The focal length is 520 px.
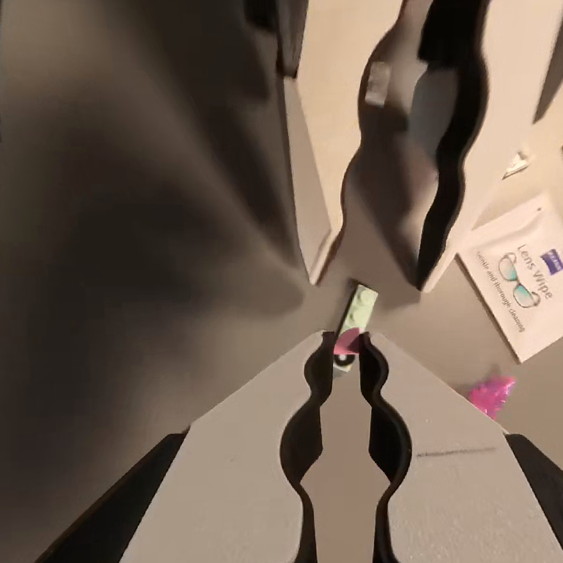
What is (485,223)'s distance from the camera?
0.210 metres

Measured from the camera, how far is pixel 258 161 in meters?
0.207

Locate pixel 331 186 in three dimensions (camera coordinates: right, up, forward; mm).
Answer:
(17, 27, 163)

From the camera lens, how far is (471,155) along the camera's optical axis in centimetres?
16.7

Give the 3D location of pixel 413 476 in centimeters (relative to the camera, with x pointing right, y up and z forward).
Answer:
(2.2, -3.3, 7.9)

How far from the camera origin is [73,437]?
0.168 meters

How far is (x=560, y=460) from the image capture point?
17.9 cm

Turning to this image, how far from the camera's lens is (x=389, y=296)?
7.67 inches

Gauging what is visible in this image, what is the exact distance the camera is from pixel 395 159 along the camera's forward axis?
0.214 meters

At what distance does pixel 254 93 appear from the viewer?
0.216m

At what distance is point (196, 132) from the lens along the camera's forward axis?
208mm
